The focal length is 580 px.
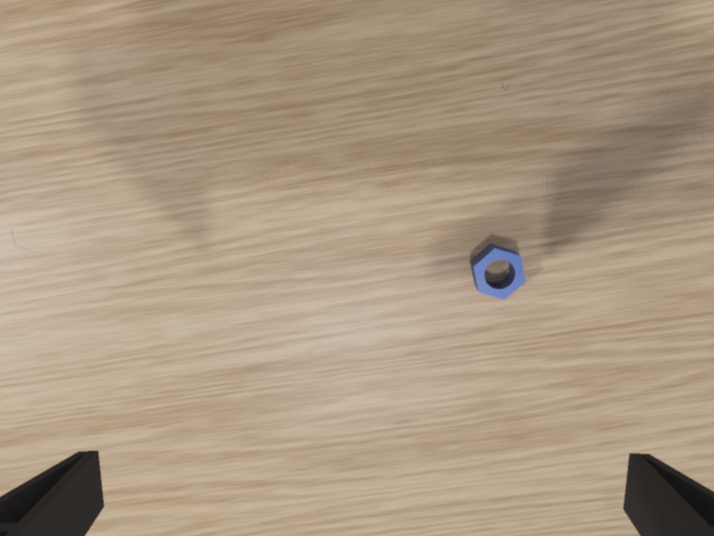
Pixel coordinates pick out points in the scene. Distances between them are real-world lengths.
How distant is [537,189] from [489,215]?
1.5 cm

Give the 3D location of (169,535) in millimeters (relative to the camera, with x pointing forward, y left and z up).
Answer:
(186, 60, -86)

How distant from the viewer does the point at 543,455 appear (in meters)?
0.176

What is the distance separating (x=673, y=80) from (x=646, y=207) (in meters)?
0.033

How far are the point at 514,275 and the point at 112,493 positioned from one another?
0.141 m

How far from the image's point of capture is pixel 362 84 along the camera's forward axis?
0.150m

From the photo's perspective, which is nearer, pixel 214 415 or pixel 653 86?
pixel 653 86

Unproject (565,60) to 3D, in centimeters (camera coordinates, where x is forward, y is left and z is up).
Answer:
(14.8, -5.3, 5.3)

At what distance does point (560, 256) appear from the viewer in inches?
6.32

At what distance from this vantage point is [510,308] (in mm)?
164

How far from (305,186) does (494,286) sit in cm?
5.9

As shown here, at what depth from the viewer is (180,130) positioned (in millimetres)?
154

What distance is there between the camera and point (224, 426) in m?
0.176

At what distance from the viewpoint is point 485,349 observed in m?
0.168

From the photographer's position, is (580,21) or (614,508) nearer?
(580,21)

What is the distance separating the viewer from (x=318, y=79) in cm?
15.0
